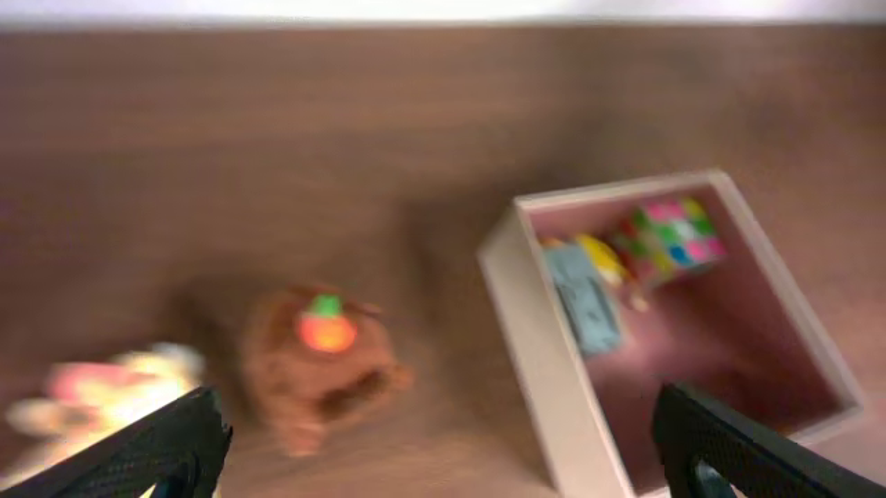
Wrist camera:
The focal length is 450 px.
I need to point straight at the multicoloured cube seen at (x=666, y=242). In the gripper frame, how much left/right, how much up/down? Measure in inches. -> 7.0 to the right / 3.1 down
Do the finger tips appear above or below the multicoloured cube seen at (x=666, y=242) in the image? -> below
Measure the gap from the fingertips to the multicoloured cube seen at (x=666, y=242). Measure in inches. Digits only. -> 12.5
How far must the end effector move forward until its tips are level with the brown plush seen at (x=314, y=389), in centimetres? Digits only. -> 9.7
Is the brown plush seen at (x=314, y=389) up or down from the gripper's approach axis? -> down
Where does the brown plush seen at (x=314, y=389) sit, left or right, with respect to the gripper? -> left
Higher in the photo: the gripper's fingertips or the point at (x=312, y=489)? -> the gripper's fingertips
